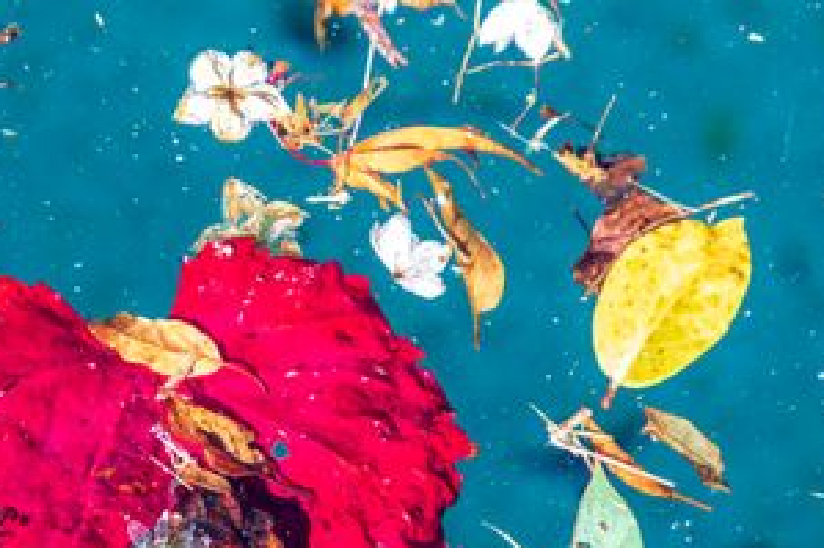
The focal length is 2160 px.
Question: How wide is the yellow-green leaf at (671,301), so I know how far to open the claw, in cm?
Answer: Around 2.9 centimeters across.

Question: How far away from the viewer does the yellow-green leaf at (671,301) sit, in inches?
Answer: I'd estimate 19.1 inches.

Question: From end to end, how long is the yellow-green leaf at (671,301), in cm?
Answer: Best guess, 4.6 centimeters.

